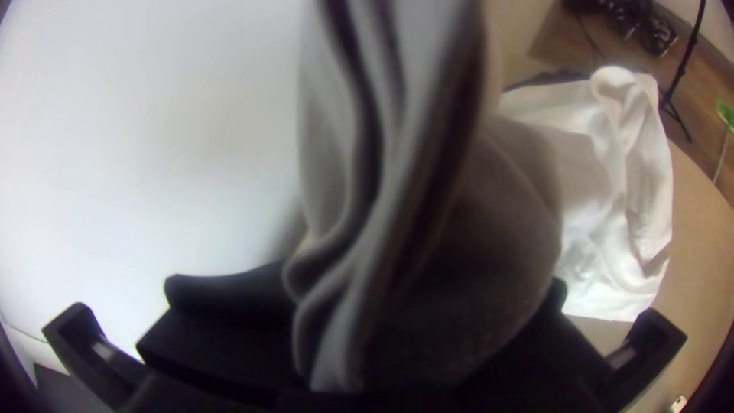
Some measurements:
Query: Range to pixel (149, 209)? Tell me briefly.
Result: Roughly 41.3 cm from the viewpoint.
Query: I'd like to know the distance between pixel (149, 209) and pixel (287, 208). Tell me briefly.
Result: About 35.3 cm.
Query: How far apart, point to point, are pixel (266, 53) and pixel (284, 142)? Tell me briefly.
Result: Roughly 19.9 cm in a straight line.
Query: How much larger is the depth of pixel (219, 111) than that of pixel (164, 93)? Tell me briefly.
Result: Estimated 8.5 cm.
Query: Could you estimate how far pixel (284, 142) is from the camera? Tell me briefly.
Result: 54.4 cm or so.
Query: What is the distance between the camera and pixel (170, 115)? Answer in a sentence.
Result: It's about 36.0 cm away.
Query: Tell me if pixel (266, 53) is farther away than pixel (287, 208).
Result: no
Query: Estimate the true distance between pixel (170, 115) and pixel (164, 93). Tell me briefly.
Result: Roughly 4.2 cm.
